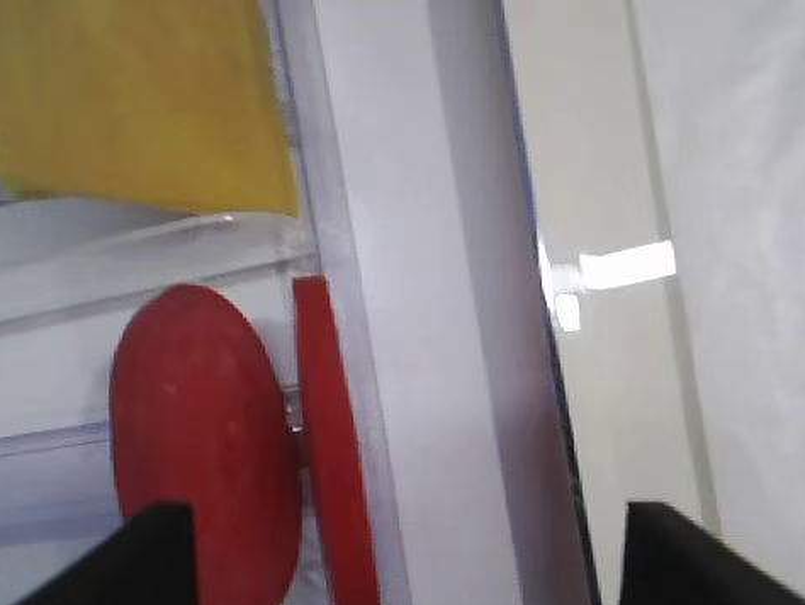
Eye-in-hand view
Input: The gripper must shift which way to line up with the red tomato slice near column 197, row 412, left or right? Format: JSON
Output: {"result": "left"}
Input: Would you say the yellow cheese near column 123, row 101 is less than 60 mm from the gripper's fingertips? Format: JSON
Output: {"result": false}
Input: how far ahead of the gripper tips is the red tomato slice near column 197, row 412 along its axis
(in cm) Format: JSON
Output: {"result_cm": 7.3}
